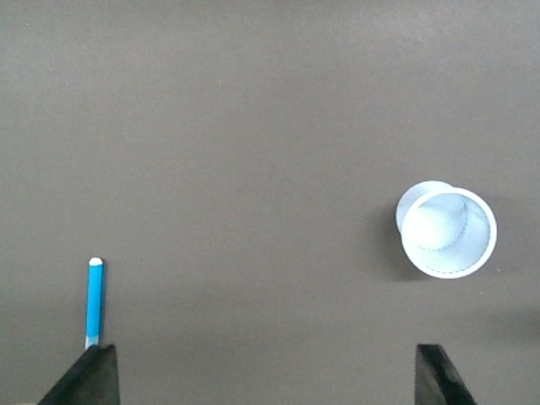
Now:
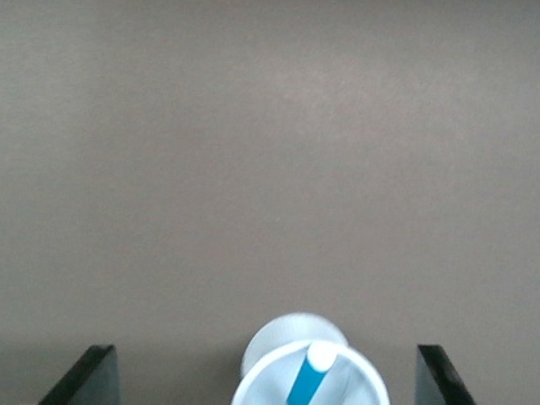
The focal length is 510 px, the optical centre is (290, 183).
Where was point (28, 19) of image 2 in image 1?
[231, 11]
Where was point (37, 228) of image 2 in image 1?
[257, 144]
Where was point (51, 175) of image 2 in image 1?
[261, 110]
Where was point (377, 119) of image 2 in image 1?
[471, 42]
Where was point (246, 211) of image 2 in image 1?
[387, 117]
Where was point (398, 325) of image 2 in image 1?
[497, 181]
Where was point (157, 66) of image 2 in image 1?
[317, 29]
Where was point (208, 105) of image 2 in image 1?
[354, 50]
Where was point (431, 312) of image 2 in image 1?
[520, 171]
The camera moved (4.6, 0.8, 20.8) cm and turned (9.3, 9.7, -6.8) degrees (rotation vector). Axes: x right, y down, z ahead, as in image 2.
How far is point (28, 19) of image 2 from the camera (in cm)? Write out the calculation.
In image 1: (231, 11)
Lens distortion: small
Corrected for the turn = (231, 11) rotated by (-9.3, -9.7, 6.8) degrees = (161, 85)
Parallax in x = 161 - 28 = 133 px
Pixels from centre = 161 - 290 = -129 px
Depth = (focal length * move right - pixels from centre * move ahead) / parallax = (510 * 4.6 - (-129) * 20.8) / 133 = (2346 - (-2683.2)) / 133 = 5029.2 / 133 = 37.8 cm
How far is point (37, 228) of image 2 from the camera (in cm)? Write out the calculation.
In image 1: (257, 144)
Lens distortion: small
Corrected for the turn = (257, 144) rotated by (-9.3, -9.7, 6.8) degrees = (169, 218)
Parallax in x = 169 - 37 = 132 px
Pixels from centre = 169 - 290 = -121 px
Depth = (focal length * move right - pixels from centre * move ahead) / parallax = (510 * 4.6 - (-121) * 20.8) / 132 = (2346 - (-2516.8)) / 132 = 4862.8 / 132 = 36.8 cm
